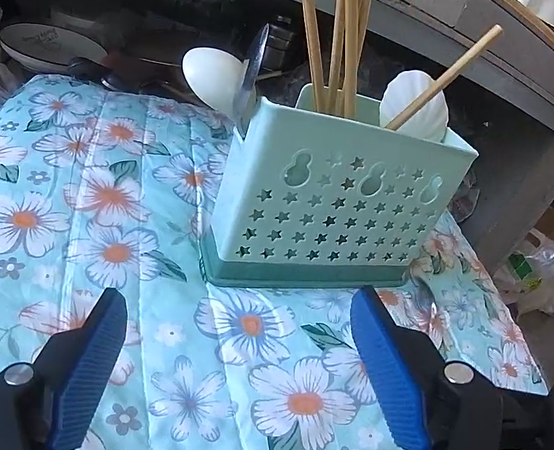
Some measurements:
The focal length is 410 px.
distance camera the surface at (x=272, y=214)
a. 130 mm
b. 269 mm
b
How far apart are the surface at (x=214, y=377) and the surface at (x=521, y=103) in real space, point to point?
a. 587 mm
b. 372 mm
a
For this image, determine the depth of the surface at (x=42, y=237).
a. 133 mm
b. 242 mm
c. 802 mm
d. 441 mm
b
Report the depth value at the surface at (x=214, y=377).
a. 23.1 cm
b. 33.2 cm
a
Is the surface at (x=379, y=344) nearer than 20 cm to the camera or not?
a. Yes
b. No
a
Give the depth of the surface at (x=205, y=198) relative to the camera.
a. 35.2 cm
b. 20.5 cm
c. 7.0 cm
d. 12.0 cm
a
